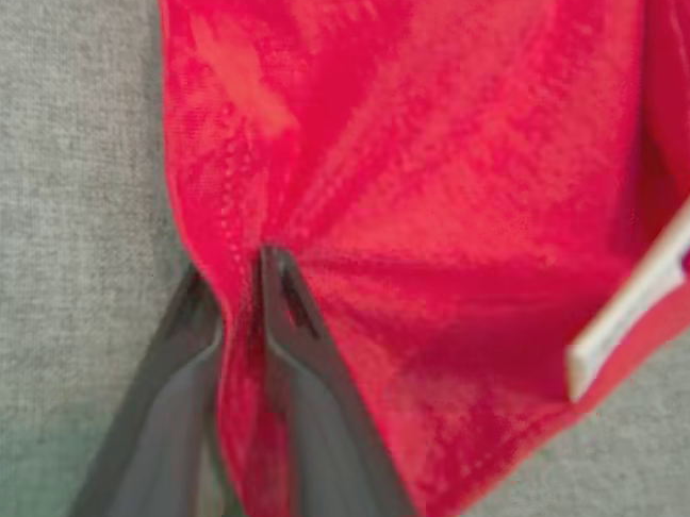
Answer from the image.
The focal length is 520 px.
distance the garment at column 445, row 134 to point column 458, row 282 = 0.030 m
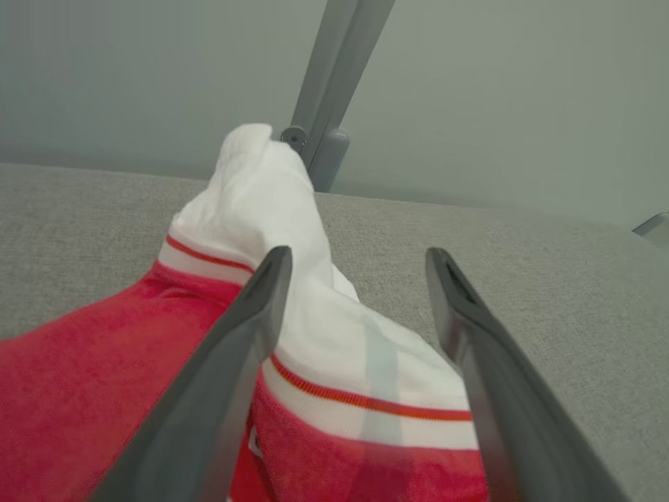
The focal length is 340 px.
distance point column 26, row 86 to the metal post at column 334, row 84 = 0.354 m
